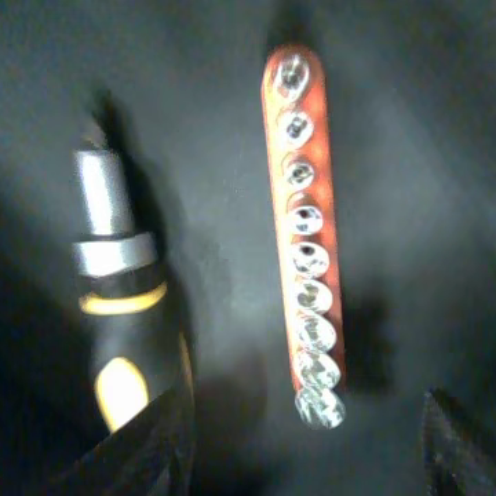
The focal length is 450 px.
the screwdriver located at (138, 357) side relative to gripper (left/right)	left
